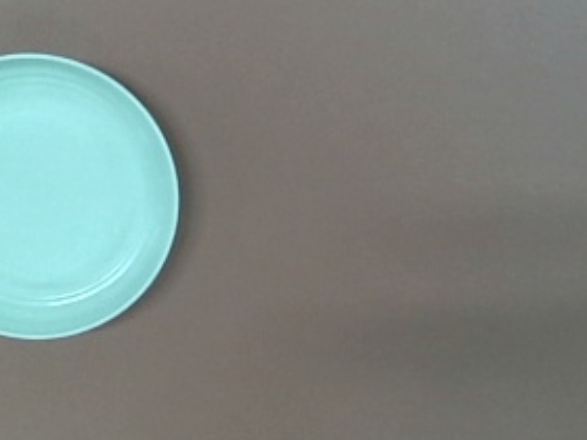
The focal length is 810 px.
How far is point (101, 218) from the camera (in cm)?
57.6
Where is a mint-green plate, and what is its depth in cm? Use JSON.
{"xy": [32, 187], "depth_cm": 57.1}
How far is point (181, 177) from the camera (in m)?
0.573
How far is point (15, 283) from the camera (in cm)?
58.5
